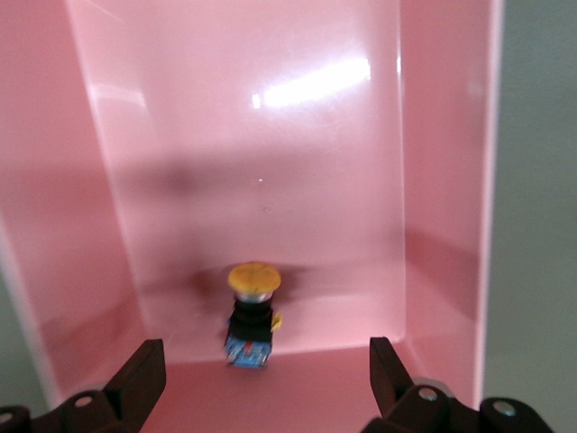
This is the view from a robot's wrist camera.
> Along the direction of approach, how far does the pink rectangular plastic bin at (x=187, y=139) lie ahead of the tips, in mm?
107 mm
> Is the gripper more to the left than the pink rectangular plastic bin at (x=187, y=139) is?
no
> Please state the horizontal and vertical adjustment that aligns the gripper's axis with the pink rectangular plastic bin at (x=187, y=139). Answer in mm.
65 mm left, 106 mm up
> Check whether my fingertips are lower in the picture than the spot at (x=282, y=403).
no
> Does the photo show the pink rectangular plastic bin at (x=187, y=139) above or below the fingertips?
above
